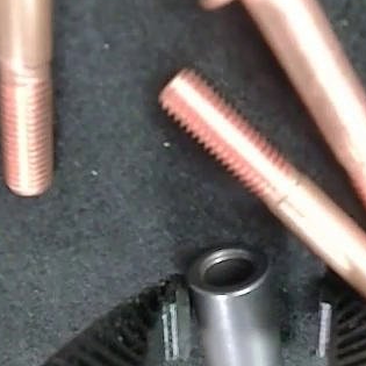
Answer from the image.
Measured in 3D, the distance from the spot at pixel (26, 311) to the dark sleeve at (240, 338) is 2.8 inches.
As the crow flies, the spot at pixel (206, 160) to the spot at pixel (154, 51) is 1.1 inches.
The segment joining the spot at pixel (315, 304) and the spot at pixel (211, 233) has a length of 1.4 inches.
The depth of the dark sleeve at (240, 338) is 4.7 inches.
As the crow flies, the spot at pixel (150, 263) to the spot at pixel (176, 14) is 2.5 inches.
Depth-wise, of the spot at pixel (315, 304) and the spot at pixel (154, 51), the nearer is the spot at pixel (154, 51).
